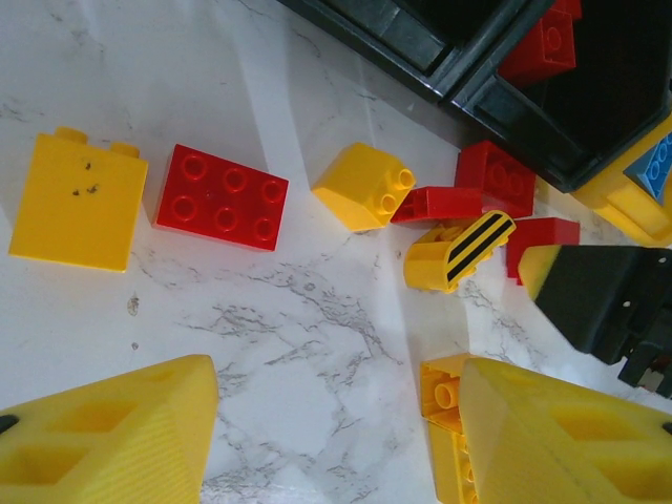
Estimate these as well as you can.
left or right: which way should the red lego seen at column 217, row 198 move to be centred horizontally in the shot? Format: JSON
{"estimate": "right"}

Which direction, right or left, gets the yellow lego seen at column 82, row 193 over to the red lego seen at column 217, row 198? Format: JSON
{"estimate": "right"}

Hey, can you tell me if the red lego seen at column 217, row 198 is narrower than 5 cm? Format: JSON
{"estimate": true}

